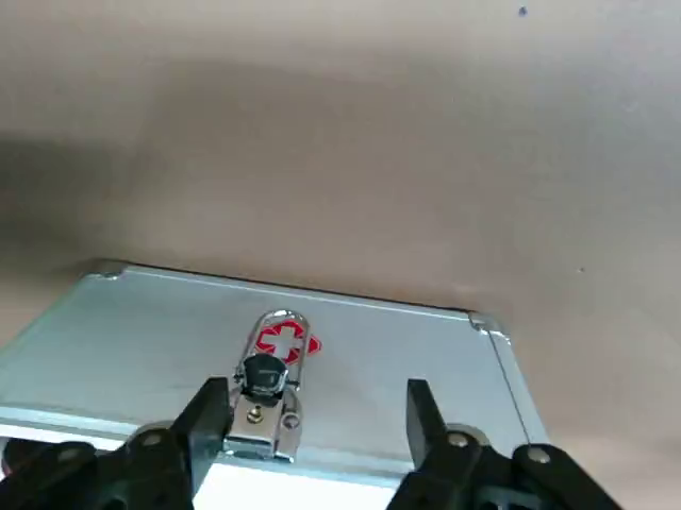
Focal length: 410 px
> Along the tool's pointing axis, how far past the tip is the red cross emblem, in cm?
4.3 centimeters.
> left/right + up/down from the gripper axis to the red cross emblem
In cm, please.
Left 2.2 centimeters; up 0.8 centimeters.
